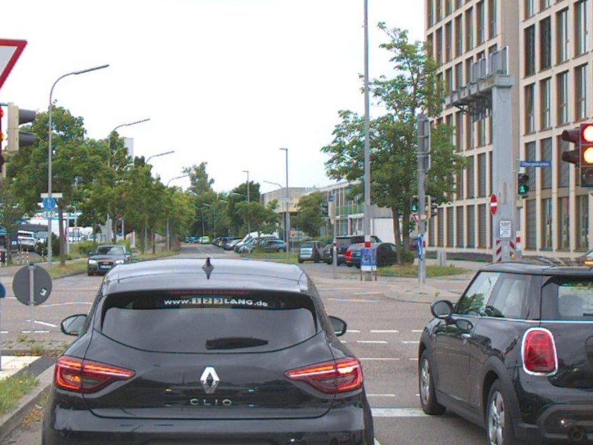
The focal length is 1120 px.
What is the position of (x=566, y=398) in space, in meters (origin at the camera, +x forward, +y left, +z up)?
(7.80, -1.84, -1.15)

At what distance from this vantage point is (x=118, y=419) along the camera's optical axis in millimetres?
5312

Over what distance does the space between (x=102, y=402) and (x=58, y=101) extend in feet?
172

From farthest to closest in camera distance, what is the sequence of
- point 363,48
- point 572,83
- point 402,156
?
point 572,83 → point 402,156 → point 363,48

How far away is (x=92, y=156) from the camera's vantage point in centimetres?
5664

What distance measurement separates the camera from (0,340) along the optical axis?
18.4 m

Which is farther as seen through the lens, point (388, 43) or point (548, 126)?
point (548, 126)

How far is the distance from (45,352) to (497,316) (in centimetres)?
866

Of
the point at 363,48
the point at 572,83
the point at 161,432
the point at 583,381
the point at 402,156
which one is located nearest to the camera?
the point at 161,432

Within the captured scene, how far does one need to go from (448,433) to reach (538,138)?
63.9 meters

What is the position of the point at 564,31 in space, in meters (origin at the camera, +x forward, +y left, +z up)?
(67.80, -15.76, 10.74)

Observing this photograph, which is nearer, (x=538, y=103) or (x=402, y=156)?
(x=402, y=156)

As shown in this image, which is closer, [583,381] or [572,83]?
[583,381]

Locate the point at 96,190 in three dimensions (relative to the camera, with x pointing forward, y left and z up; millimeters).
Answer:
(67490, 12080, 1865)

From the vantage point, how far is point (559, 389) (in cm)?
779

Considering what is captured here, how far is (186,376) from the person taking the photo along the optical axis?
5.29 metres

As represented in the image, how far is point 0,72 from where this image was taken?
13.5 metres

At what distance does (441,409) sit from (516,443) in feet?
8.27

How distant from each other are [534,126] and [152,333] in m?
68.6

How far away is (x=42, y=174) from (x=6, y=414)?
46.0 m

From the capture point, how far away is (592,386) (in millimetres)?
7773

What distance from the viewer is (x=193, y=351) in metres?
5.36

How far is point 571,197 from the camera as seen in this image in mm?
66195
